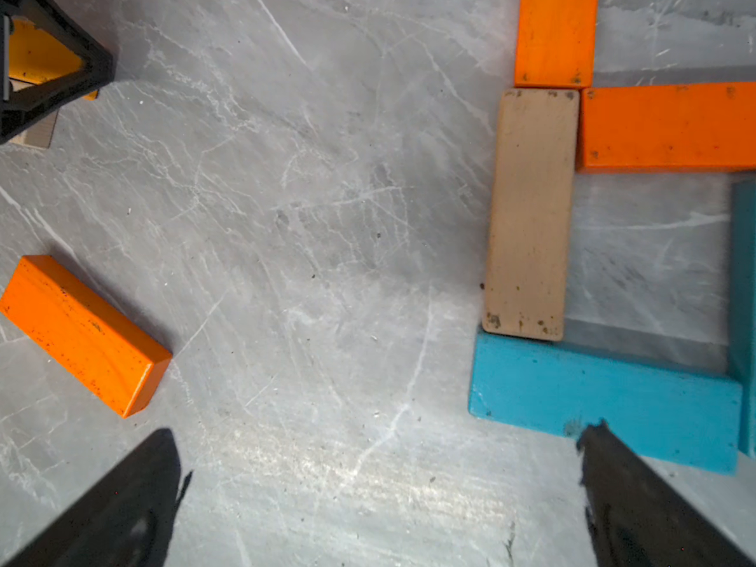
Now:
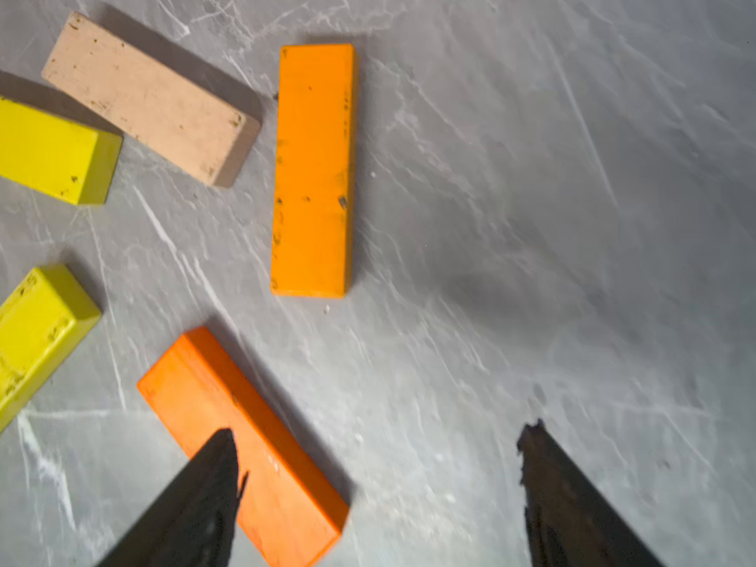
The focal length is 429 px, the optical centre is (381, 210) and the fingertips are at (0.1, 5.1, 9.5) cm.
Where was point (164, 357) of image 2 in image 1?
[13, 278]
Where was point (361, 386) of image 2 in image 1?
[162, 259]
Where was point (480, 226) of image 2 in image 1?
[218, 111]
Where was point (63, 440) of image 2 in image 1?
out of view
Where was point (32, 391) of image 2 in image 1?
out of view
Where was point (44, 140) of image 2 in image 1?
out of view
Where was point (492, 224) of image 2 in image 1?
[225, 106]
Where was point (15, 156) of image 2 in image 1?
out of view
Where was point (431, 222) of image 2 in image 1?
[185, 121]
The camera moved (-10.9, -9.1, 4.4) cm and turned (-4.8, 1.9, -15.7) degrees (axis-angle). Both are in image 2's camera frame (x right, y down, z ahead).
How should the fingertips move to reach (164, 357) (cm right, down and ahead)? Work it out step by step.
In image 1: (13, 278)
Lens distortion: small
Without the rotation = (13, 278) rotated by (4.8, -1.9, 15.7) degrees = (-12, 137)
Shift in y = 137 - 357 = -220 px
Pixels from centre = 137 - 210 = -73 px
Depth = (focal length * move down - pixels from centre * move ahead) / shift = (429 * (-9.1) - (-73) * 4.4) / (-220) = (-3903.9 - (-321.2)) / (-220) = -3582.7 / (-220) = 16.3 cm
Right of the camera ≈ -8.3 cm
Down from the camera ≈ 5.2 cm
From the fingertips = (right, down, depth) - fingertips = (-8.3, 5.2, 16.3) - (0.1, 5.1, 9.5) = (-8.4, 0.1, 6.8) cm
Between the fingers? no
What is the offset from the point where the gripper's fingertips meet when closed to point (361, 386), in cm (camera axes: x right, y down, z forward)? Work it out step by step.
In image 1: (162, 259)
Lens distortion: small
Without the rotation = (162, 259) rotated by (4.8, -1.9, 15.7) degrees = (144, 160)
Shift in y = 160 - 386 = -226 px
Pixels from centre = 160 - 210 = -50 px
Depth = (focal length * move down - pixels from centre * move ahead) / shift = (429 * (-9.1) - (-50) * 4.4) / (-226) = (-3903.9 - (-220)) / (-226) = -3683.9 / (-226) = 16.3 cm
Right of the camera ≈ -0.8 cm
Down from the camera ≈ 6.3 cm
From the fingertips = (right, down, depth) - fingertips = (-0.8, 6.3, 16.3) - (0.1, 5.1, 9.5) = (-0.9, 1.2, 6.8) cm
Between the fingers? no
